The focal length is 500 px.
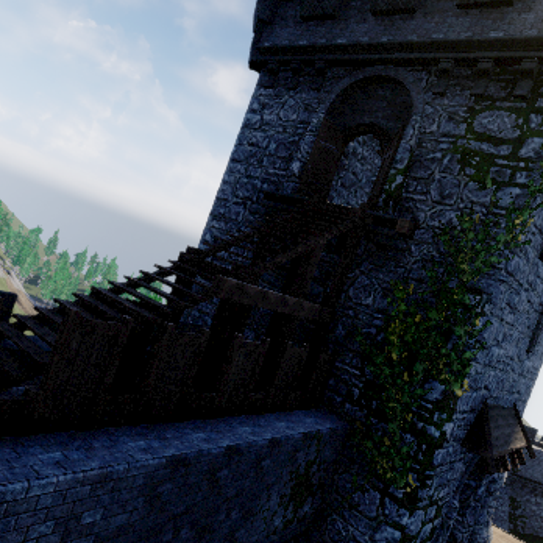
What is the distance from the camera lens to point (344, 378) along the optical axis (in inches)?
546

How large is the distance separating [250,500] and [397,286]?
21.7 feet

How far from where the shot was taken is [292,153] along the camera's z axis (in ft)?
54.0

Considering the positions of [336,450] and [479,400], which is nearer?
[336,450]

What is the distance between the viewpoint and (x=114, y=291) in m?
9.45

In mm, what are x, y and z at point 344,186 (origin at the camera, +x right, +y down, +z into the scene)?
(2897, -3507, 21098)

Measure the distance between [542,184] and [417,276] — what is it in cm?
345

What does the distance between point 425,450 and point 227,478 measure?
5.83 m

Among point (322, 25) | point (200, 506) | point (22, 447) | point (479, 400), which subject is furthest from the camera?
point (322, 25)

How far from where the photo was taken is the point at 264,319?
15.7 m

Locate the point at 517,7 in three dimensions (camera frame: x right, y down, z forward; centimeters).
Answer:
(593, -647, 1297)

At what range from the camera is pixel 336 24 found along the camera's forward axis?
1597 cm

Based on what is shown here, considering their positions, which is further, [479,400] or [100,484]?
[479,400]

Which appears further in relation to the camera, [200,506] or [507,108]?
[507,108]

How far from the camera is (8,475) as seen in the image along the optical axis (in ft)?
16.6

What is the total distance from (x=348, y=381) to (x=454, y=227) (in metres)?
4.84

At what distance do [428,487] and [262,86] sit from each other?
533 inches

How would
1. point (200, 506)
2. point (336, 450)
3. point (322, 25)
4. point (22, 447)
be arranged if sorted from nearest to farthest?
point (22, 447) → point (200, 506) → point (336, 450) → point (322, 25)

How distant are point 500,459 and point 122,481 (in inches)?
493

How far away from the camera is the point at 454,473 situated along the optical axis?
14.2 metres

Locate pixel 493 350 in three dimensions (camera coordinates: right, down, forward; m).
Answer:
(5.65, 2.04, 13.59)

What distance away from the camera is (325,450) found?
1234 cm

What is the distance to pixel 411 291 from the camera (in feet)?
43.6
